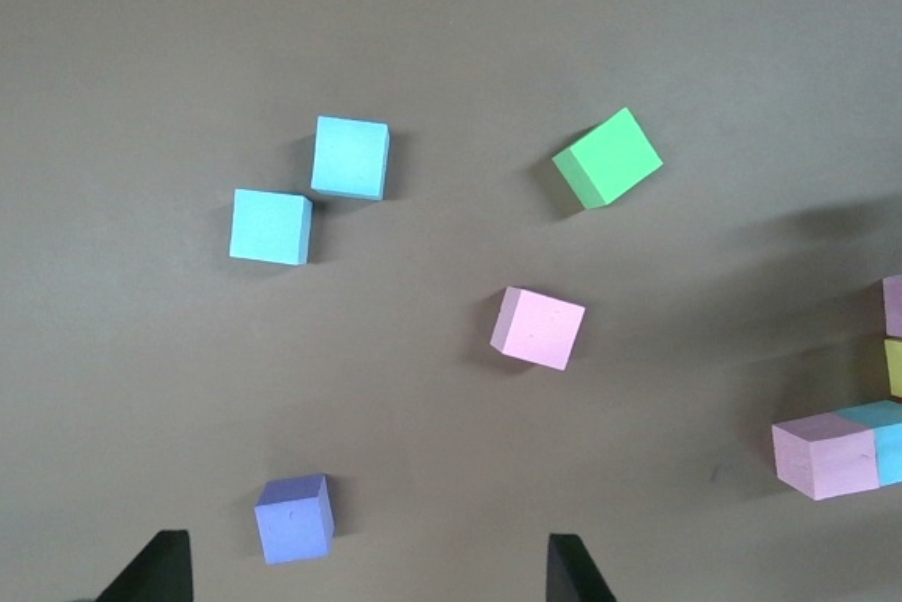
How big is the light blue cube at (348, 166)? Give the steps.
Actual size: about 6.4 cm
Endpoints: (345, 197), (354, 120)
Apparent size = sqrt((354 - 345)^2 + (197 - 120)^2) = 78 px
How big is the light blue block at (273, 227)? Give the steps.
Actual size: about 6.4 cm
Endpoints: (234, 223), (308, 231)
Apparent size = sqrt((308 - 234)^2 + (231 - 223)^2) = 74 px
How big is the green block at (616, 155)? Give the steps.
Actual size: about 7.5 cm
Endpoints: (571, 187), (644, 136)
Apparent size = sqrt((644 - 571)^2 + (187 - 136)^2) = 89 px
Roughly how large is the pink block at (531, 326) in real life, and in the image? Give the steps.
Actual size: about 7.1 cm
Endpoints: (499, 317), (574, 339)
Apparent size = sqrt((574 - 499)^2 + (339 - 317)^2) = 78 px
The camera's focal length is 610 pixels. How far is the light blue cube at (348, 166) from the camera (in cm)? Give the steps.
Distance = focal length * actual size / apparent size = 610 * 6.4 / 78 = 50.1 cm
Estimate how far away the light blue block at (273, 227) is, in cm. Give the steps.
Distance = focal length * actual size / apparent size = 610 * 6.4 / 74 = 52.8 cm
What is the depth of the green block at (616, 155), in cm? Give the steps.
Distance = focal length * actual size / apparent size = 610 * 7.5 / 89 = 51.4 cm
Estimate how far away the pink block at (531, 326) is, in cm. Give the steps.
Distance = focal length * actual size / apparent size = 610 * 7.1 / 78 = 55.5 cm
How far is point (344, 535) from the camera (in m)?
0.63
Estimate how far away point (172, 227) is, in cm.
58.2
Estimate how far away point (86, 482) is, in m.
0.62
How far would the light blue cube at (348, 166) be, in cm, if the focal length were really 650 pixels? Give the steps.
Distance = focal length * actual size / apparent size = 650 * 6.4 / 78 = 53.3 cm
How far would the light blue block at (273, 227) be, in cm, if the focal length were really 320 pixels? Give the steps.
Distance = focal length * actual size / apparent size = 320 * 6.4 / 74 = 27.7 cm
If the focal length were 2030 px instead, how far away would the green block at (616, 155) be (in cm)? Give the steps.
Distance = focal length * actual size / apparent size = 2030 * 7.5 / 89 = 171.1 cm
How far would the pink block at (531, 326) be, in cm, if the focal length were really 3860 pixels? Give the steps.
Distance = focal length * actual size / apparent size = 3860 * 7.1 / 78 = 351.4 cm
